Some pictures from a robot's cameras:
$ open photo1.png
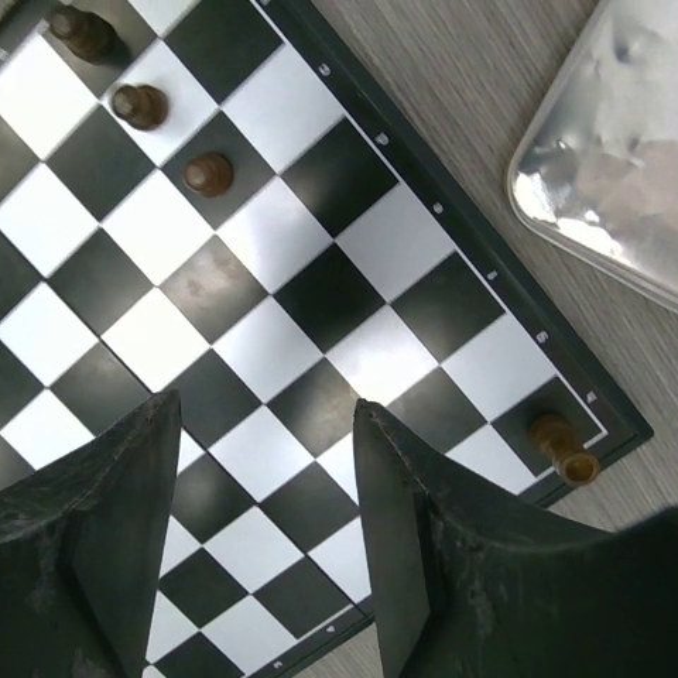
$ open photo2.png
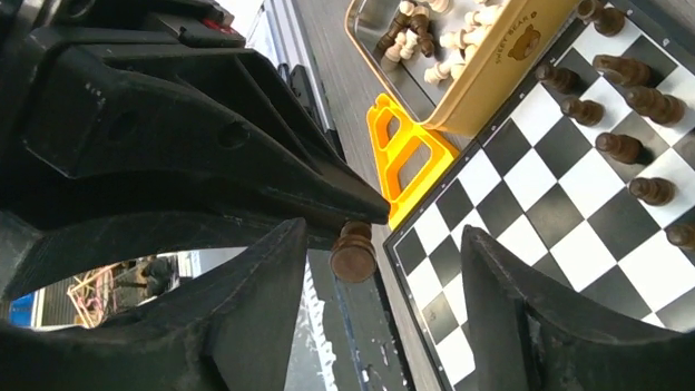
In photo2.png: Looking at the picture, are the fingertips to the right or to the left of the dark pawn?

left

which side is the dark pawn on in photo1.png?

left

